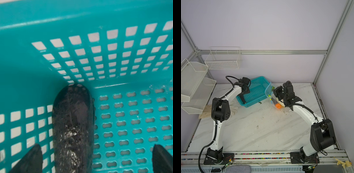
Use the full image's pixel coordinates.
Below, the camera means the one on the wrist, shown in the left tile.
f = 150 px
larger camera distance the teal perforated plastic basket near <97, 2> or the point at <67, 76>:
point at <67, 76>
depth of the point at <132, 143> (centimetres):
15.7
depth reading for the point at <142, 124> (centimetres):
15.6
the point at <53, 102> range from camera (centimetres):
14.7
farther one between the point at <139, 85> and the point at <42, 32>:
point at <139, 85>
